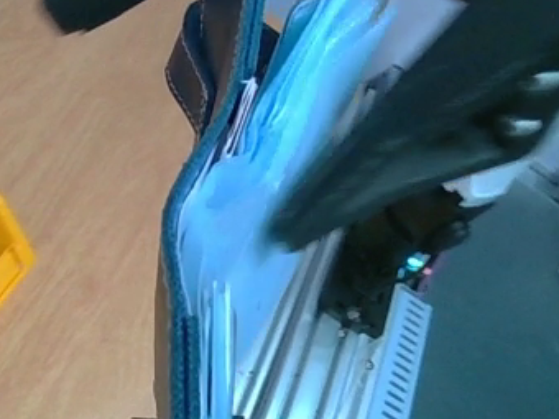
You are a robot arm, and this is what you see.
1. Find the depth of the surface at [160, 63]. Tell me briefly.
Looks like 68.2 cm.
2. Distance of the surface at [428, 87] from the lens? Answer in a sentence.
It's 13.3 cm away.
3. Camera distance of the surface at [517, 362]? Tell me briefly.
About 70.9 cm.
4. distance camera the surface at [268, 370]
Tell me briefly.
Approximately 55.7 cm.
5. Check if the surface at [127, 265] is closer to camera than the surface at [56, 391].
no
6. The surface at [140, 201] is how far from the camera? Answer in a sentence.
The surface at [140, 201] sits about 57.9 cm away.
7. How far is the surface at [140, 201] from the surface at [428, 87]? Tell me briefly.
Roughly 47.2 cm.
